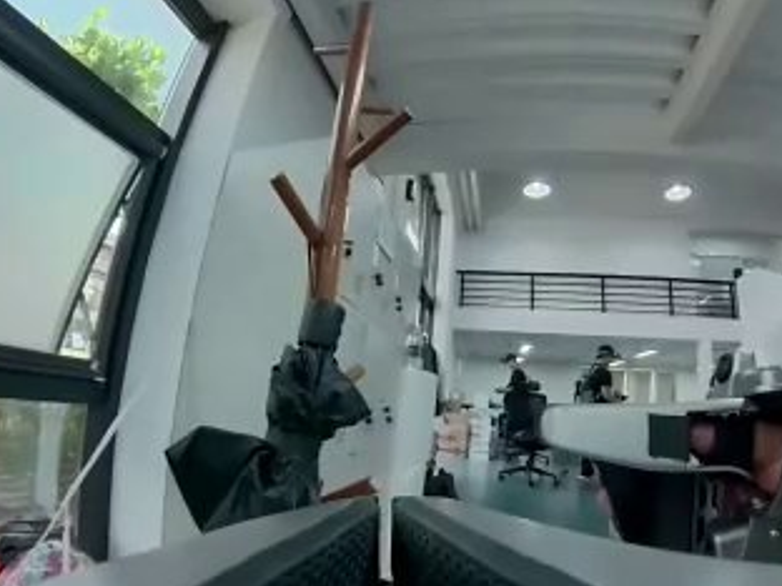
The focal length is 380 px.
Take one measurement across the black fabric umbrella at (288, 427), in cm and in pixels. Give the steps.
Actual span: about 16.9 cm
Edge pixels: (198, 523), (341, 372)
Span in the image = sqrt((341 - 198)^2 + (523 - 372)^2) = 208 px
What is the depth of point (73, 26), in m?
0.809
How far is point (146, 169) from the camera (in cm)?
114.4
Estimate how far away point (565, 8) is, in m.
1.353
